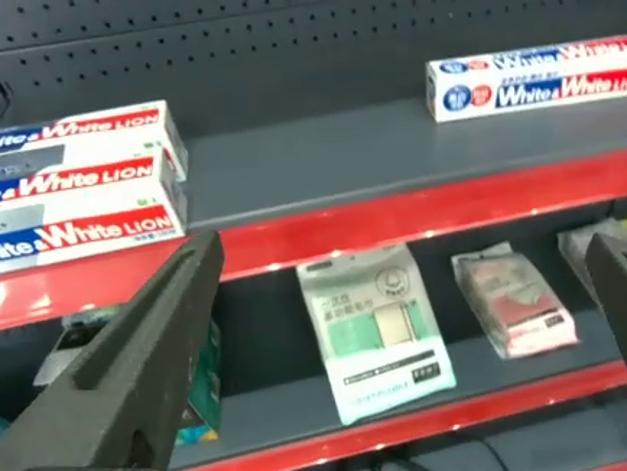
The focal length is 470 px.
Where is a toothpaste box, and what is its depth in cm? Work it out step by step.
Pixel: (595, 70)
Opposite edges: (540, 48), (548, 106)
Size in the image = √((548 − 540)² + (106 − 48)²) = 59 px
True size ≈ 4.9 cm
Depth = focal length × true size ÷ size in the image = 470 × 4.9 ÷ 59 = 39.0 cm
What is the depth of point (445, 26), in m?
0.559
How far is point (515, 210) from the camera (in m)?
0.373
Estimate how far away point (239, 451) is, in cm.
63.9
